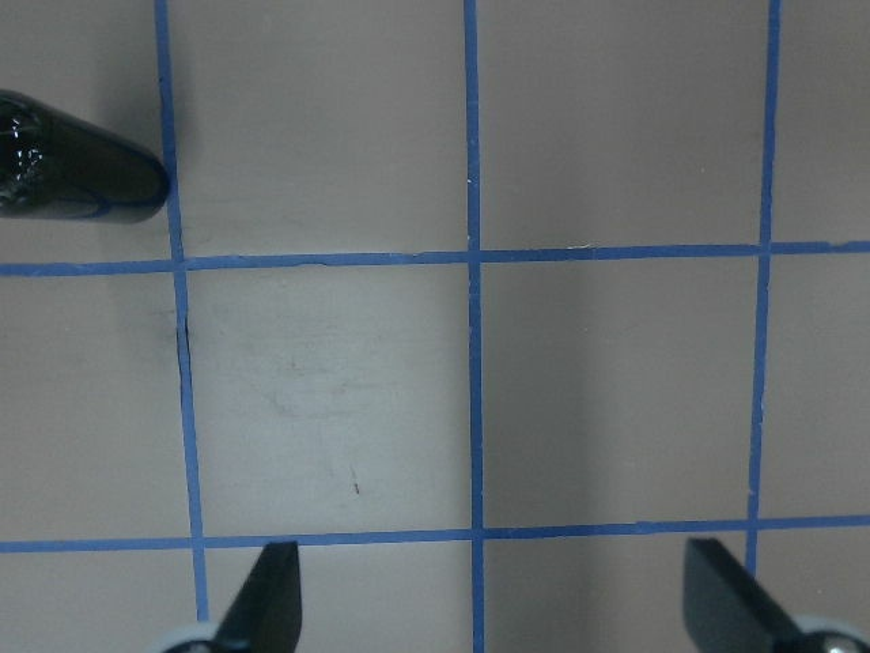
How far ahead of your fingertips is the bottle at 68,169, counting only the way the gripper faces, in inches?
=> 8.7
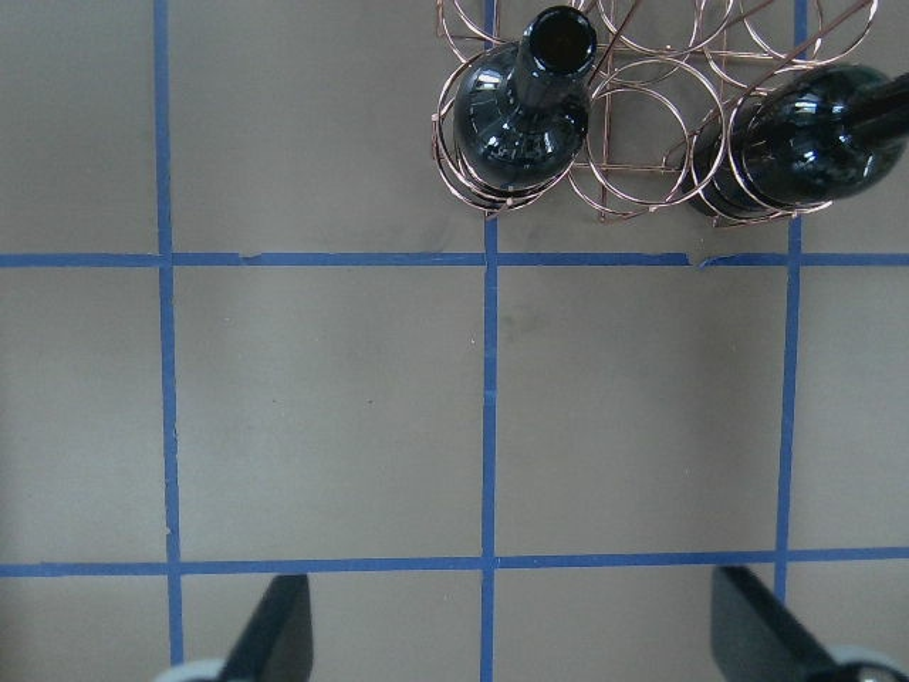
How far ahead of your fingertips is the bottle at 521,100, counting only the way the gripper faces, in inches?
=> 5.6
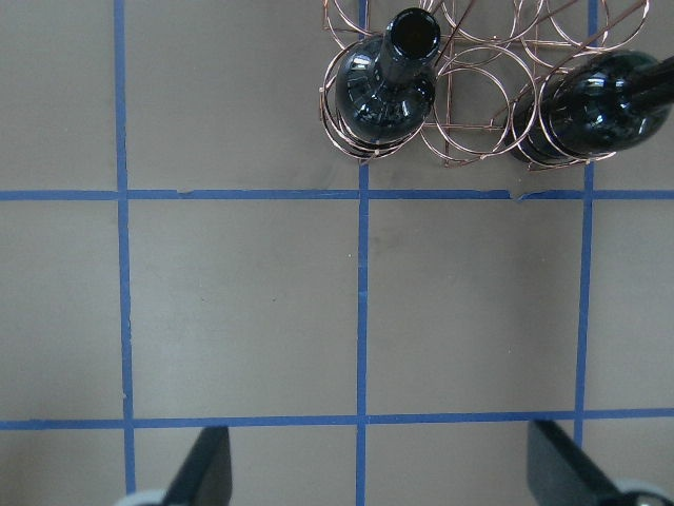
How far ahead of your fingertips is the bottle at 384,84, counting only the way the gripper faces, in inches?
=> 6.3
